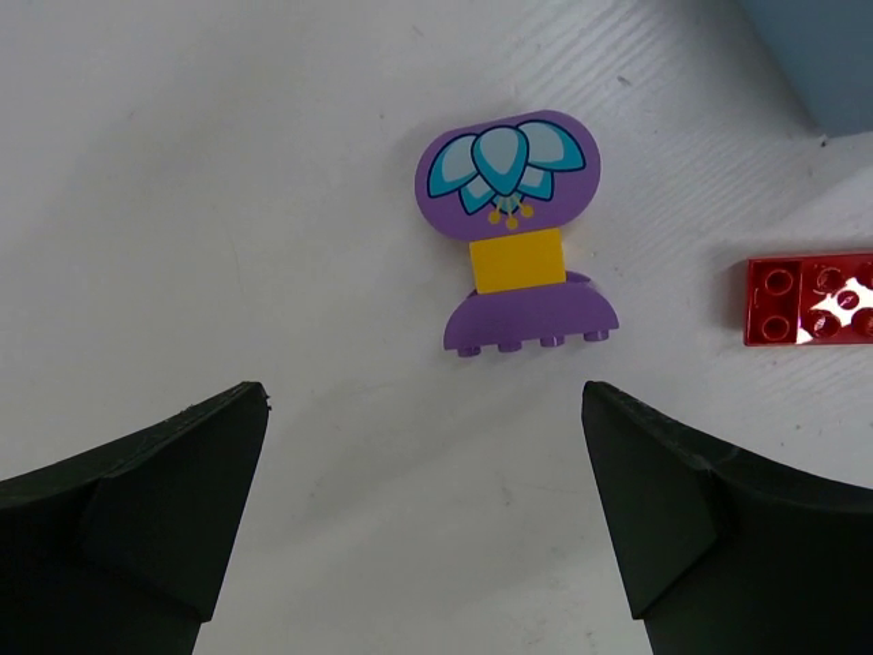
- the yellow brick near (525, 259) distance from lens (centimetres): 18.6
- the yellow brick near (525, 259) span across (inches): 0.7
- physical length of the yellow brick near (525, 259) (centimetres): 3.1
